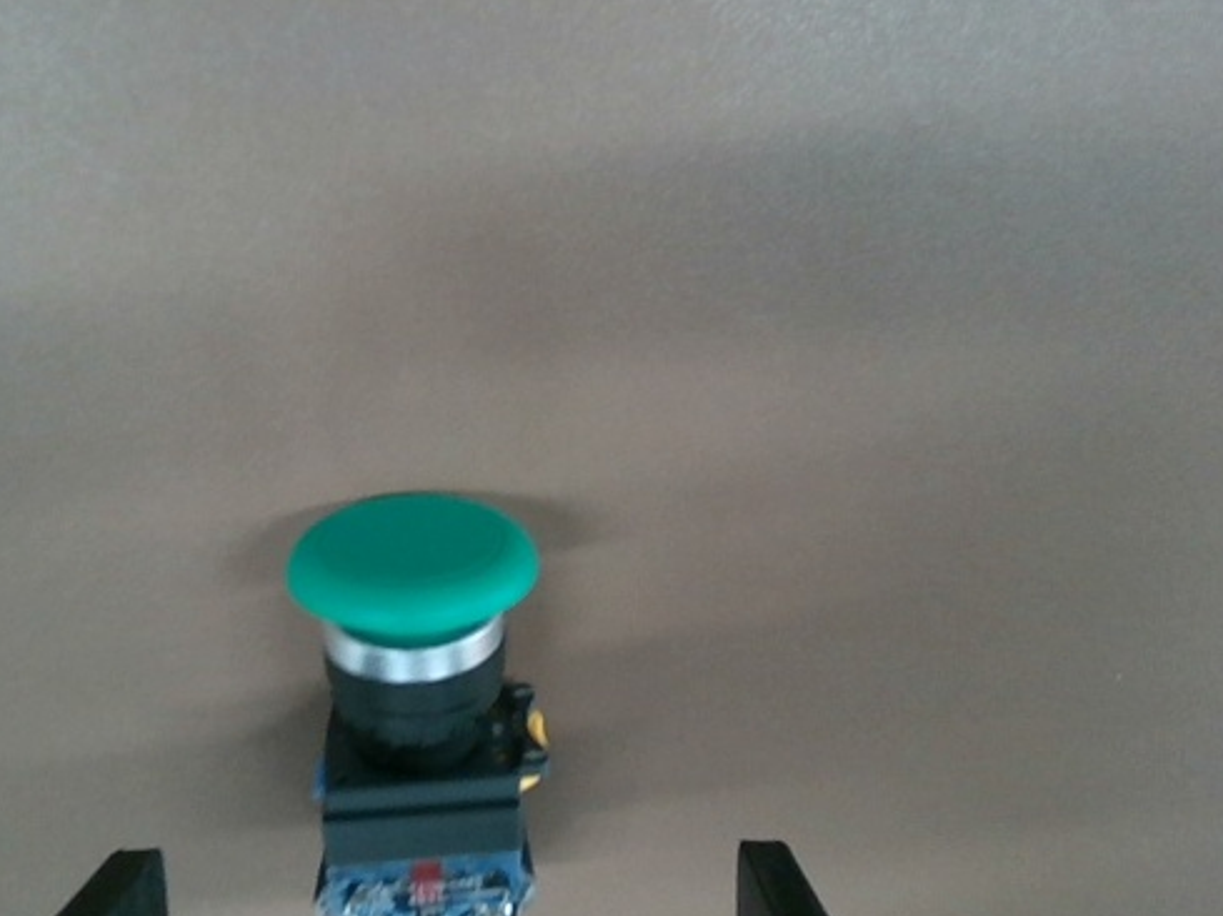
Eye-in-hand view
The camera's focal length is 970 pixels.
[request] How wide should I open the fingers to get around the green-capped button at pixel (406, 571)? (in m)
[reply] 0.038 m
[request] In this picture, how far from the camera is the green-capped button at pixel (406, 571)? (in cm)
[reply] 14.6 cm
